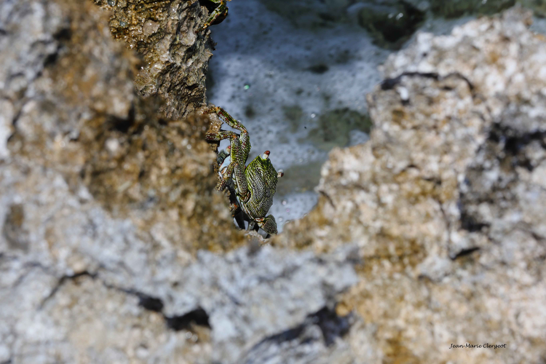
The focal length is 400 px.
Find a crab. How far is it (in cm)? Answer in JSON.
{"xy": [246, 177], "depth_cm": 27.6}
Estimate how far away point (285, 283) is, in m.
0.150
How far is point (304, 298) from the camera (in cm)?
14.8
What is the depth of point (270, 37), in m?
0.394
